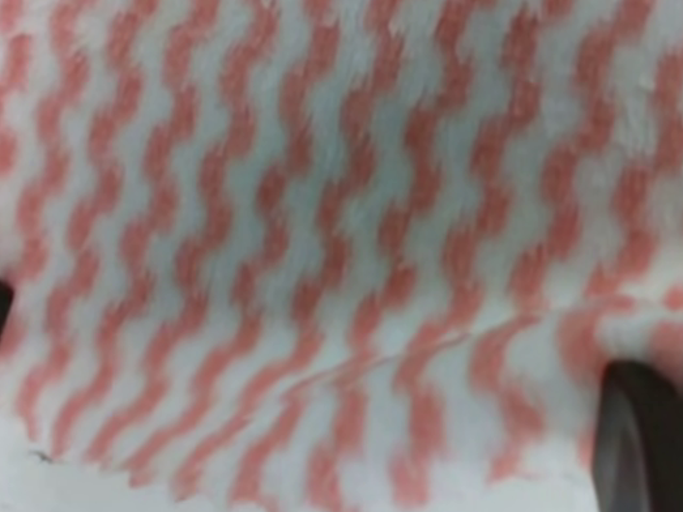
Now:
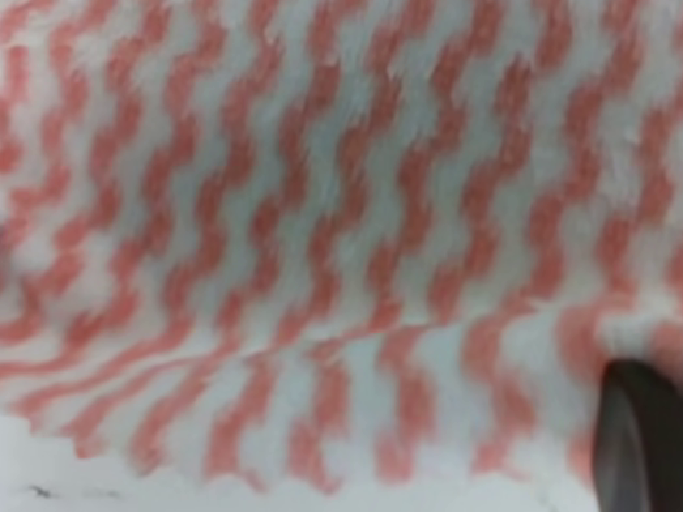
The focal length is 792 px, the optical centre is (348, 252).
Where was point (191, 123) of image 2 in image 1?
[190, 94]
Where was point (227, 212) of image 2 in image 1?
[230, 181]
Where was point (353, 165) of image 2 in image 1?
[357, 126]
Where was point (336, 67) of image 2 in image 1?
[335, 27]
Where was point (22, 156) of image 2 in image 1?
[18, 133]
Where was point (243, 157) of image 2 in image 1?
[243, 124]
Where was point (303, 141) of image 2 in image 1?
[304, 104]
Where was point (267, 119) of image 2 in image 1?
[266, 83]
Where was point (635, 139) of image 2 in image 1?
[649, 85]
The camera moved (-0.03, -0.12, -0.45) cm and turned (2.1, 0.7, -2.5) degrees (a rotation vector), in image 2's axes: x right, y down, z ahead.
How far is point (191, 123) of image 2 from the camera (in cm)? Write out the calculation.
In image 1: (190, 94)
Lens distortion: small
Without the rotation = (190, 94) rotated by (-2.1, -0.7, 2.5) degrees = (187, 117)
Shift in y = 117 - 123 = -6 px, too small to triangulate
Estimated depth: about 17.1 cm
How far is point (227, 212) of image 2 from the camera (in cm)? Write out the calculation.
In image 1: (230, 181)
Lens distortion: small
Without the rotation = (230, 181) rotated by (-2.1, -0.7, 2.5) degrees = (223, 205)
Shift in y = 205 - 212 = -7 px, too small to triangulate
Estimated depth: about 17.2 cm
